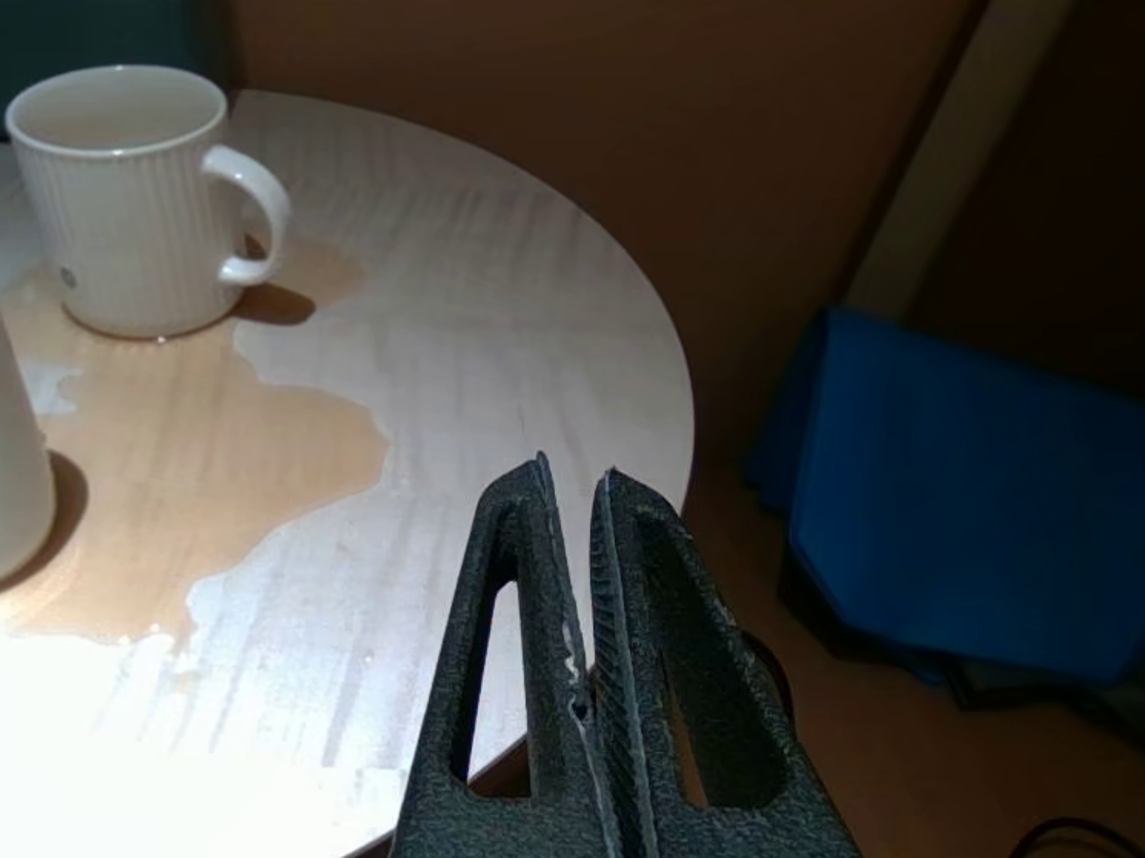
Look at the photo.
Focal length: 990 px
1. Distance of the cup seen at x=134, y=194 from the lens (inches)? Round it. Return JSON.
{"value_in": 16}
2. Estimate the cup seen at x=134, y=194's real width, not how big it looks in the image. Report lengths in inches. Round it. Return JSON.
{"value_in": 4}
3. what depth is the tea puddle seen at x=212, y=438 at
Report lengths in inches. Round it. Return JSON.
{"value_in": 17}
